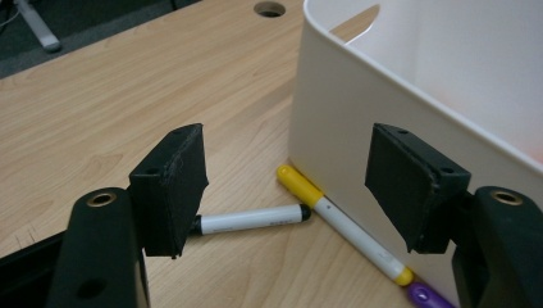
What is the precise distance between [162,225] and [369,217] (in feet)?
0.557

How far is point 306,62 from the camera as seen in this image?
0.164 m

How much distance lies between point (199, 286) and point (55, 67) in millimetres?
312

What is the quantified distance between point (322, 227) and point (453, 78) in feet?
0.635

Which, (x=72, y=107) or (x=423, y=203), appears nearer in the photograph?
(x=423, y=203)

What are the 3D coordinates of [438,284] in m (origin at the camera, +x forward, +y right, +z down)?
(0.193, 0.117, 0.091)

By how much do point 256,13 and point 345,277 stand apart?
377 millimetres

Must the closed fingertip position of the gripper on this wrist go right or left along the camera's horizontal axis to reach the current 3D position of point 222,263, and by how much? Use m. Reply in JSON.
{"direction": "left", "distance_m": 0.043}

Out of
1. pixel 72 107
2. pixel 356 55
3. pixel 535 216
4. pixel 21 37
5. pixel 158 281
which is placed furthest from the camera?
pixel 21 37

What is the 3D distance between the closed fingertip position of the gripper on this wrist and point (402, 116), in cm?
6.3

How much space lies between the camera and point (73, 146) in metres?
0.269

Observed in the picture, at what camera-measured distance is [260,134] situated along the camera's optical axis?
289 mm

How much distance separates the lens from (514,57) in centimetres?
22.7

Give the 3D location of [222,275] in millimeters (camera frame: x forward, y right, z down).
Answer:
(212, -38, 93)

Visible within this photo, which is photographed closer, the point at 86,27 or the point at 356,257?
the point at 356,257

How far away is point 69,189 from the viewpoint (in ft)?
0.800

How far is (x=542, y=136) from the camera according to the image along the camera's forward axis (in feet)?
0.790

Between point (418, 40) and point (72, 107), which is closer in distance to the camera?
point (418, 40)

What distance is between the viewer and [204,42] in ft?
1.216

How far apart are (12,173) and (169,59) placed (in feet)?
0.653

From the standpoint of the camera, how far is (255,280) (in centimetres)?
21.1

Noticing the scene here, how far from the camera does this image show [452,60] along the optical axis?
26.1 cm

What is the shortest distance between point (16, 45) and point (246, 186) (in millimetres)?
1765

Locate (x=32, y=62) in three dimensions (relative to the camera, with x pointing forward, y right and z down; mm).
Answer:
(1312, -1137, -436)

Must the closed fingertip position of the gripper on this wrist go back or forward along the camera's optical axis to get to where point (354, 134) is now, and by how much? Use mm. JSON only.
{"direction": "forward", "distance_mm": 59}

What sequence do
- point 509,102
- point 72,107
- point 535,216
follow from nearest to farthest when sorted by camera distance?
point 535,216 → point 509,102 → point 72,107

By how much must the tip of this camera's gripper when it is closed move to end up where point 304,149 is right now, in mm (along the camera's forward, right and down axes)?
(117, 21, 1)
